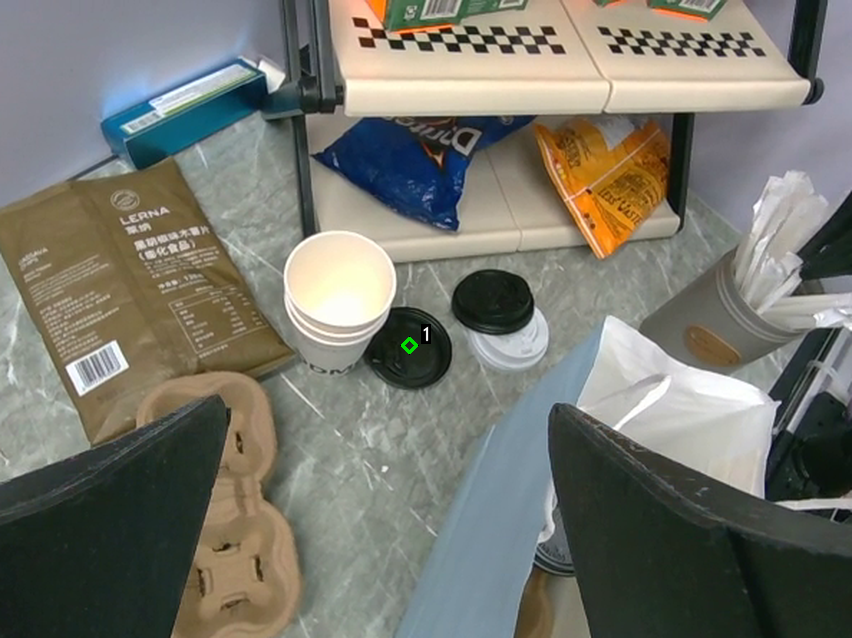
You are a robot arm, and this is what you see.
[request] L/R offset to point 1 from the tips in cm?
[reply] right by 0.5
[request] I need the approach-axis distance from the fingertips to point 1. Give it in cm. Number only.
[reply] 29.1
